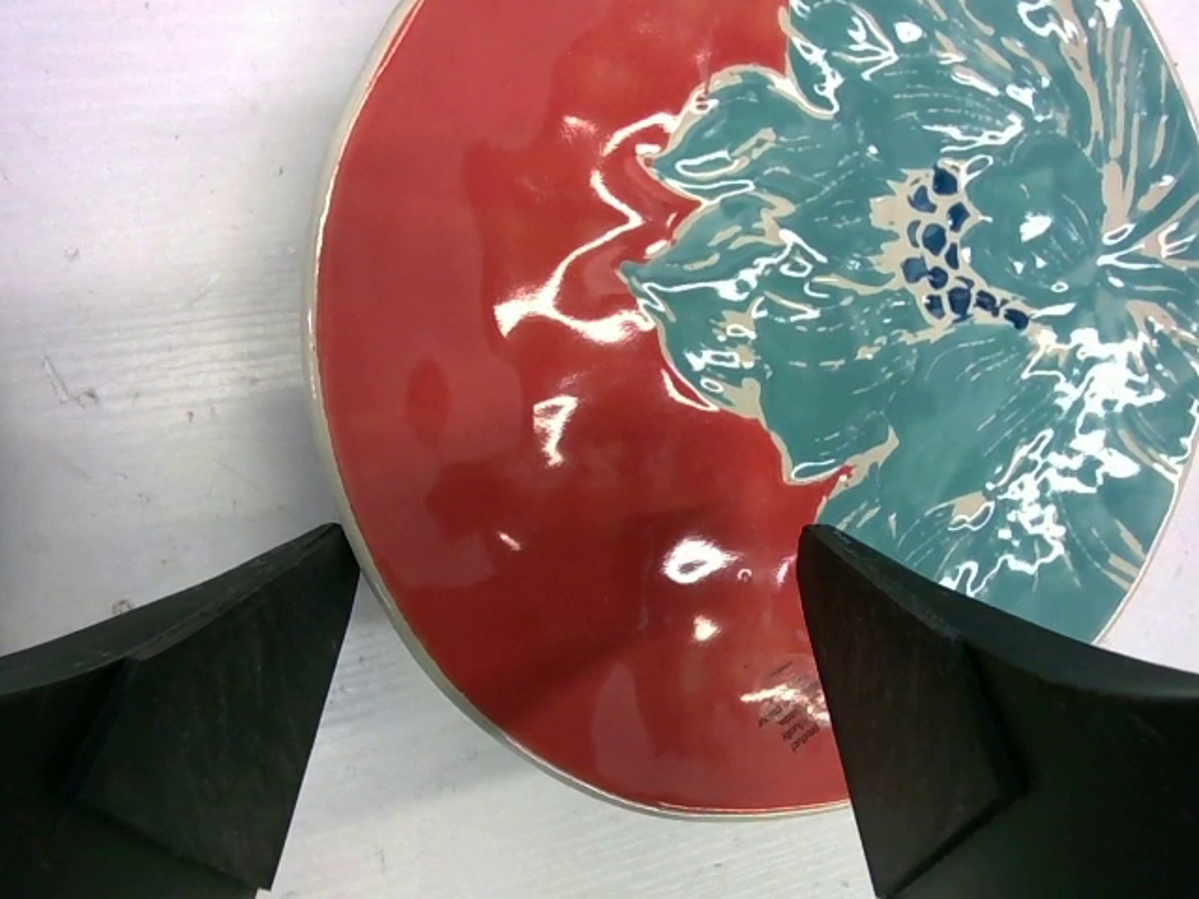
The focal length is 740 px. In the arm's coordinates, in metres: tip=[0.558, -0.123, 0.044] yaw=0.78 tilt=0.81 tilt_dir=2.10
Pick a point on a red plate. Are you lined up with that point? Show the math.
Red plate: pixel (576, 534)
Where the gripper would land if it went straight down: (568, 533)
Offset right in the image ≈ 0.001 m
Offset up in the image ≈ 0.000 m
Image right, in the arm's axes = (cos(yaw), sin(yaw)) = (cos(0.78), sin(0.78)) = (0.711, 0.703)
Image up, in the arm's axes = (-sin(yaw), cos(yaw)) = (-0.703, 0.711)
Move = offset right × image right + offset up × image up = 0.001 × (0.711, 0.703) + 0.000 × (-0.703, 0.711) = (0.001, 0.001) m
New position = tip + move = (0.558, -0.123) + (0.001, 0.001) = (0.559, -0.122) m
Distance to move = √(0.001² + 0.001²) = 0.001 m
Lined up (within 0.02 m)? 0.001 < 0.02, so yes
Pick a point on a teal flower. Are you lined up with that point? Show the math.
Teal flower: pixel (926, 272)
Where the gripper would land if it went straight down: (568, 533)
Offset right in the image ≈ 0.088 m
Offset up in the image ≈ 0.058 m
Image right, in the arm's axes = (cos(yaw), sin(yaw)) = (cos(0.78), sin(0.78)) = (0.711, 0.703)
Image up, in the arm's axes = (-sin(yaw), cos(yaw)) = (-0.703, 0.711)
Move = offset right × image right + offset up × image up = 0.088 × (0.711, 0.703) + 0.058 × (-0.703, 0.711) = (0.022, 0.103) m
New position = tip + move = (0.558, -0.123) + (0.022, 0.103) = (0.580, -0.020) m
Distance to move = √(0.022² + 0.103²) = 0.105 m
Lined up (within 0.02 m)? 0.105 ≥ 0.02, so no
